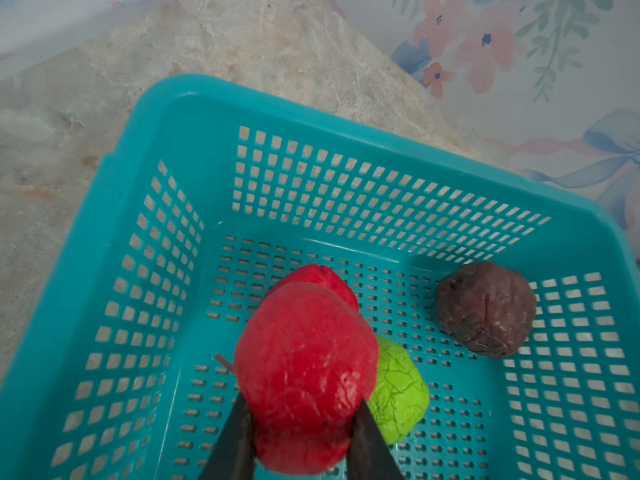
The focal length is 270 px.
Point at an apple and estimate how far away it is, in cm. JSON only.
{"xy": [306, 374], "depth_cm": 7.7}
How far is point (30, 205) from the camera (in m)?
0.201
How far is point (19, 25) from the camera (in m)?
0.242
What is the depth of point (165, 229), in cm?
15.9
